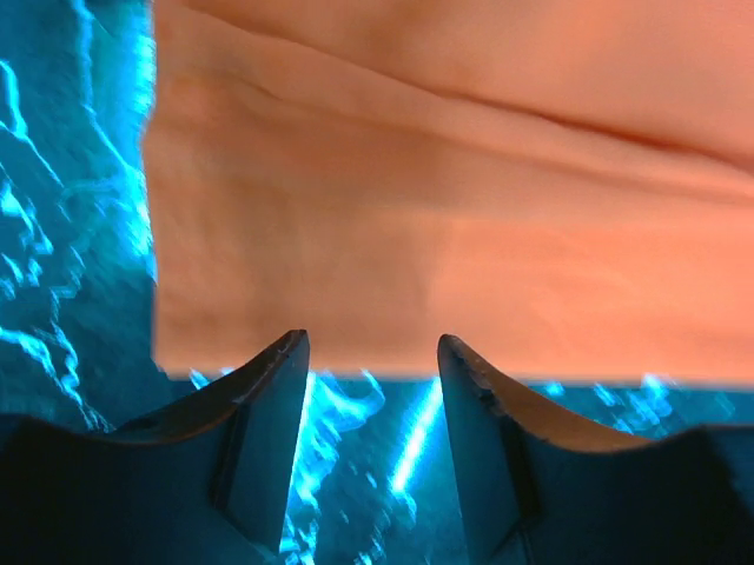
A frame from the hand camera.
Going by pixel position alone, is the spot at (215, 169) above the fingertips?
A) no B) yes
B)

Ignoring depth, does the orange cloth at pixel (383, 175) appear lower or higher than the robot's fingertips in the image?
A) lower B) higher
B)

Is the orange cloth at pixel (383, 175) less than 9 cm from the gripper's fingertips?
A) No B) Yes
B)

